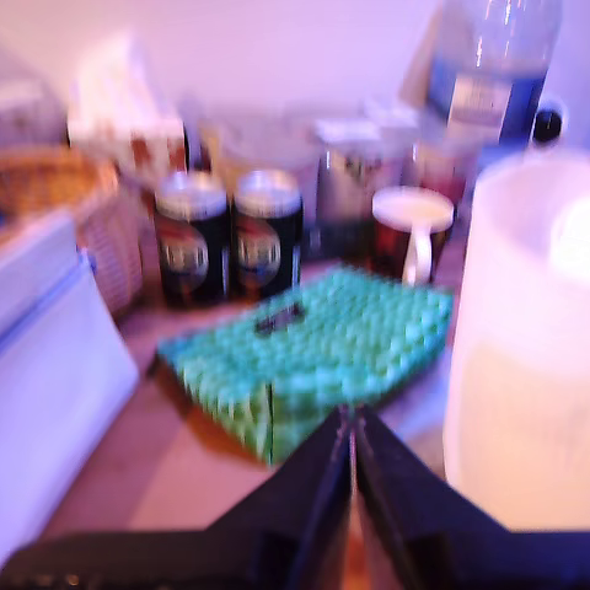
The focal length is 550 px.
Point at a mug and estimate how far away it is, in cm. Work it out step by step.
Location: (413, 218)
Edges: (374, 236), (448, 236)
Apparent span = 448 - 374 = 74 px
Physical span ≈ 7.2 cm
Distance = focal length × physical span / apparent span = 550 × 7.2 / 74 = 53.5 cm
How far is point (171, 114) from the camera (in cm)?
60.7
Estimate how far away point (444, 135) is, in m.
0.639
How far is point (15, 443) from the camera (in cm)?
30.1
